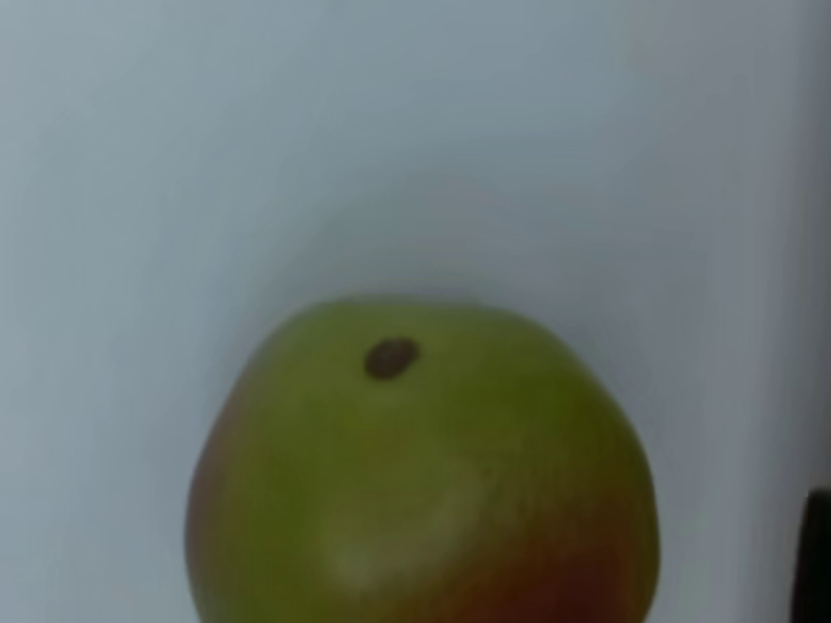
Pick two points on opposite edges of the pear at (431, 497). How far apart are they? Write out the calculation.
Physical span ≈ 6.9 cm
Opposite edges: (190, 497), (654, 497)
Span in pixels = 654 - 190 = 464 px
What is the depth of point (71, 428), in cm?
19.4
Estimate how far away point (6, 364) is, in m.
0.19
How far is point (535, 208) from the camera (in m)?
0.20
